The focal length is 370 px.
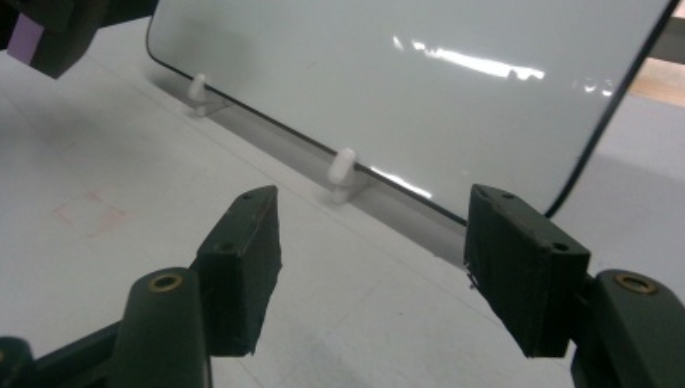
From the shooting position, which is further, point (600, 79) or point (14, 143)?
point (14, 143)

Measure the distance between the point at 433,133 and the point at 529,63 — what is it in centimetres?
5.6

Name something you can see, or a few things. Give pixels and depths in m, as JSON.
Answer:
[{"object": "whiteboard", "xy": [406, 72], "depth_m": 0.214}]

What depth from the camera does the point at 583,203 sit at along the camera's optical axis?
0.779ft

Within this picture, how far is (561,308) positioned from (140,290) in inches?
3.08

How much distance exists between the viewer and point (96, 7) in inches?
8.66

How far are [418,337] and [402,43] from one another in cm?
16.2

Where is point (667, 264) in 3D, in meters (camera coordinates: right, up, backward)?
(0.176, -0.038, -0.201)

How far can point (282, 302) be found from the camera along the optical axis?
0.189m

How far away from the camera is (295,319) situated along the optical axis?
182mm

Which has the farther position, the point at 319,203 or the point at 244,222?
the point at 319,203

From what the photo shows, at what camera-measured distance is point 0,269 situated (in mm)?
205

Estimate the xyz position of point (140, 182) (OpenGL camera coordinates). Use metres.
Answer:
(-0.143, 0.008, -0.260)

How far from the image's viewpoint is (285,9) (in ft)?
0.890

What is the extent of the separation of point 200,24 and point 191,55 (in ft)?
0.092

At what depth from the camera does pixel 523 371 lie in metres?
0.161

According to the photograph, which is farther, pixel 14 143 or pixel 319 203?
pixel 14 143

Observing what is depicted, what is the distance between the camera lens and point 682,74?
1.392m
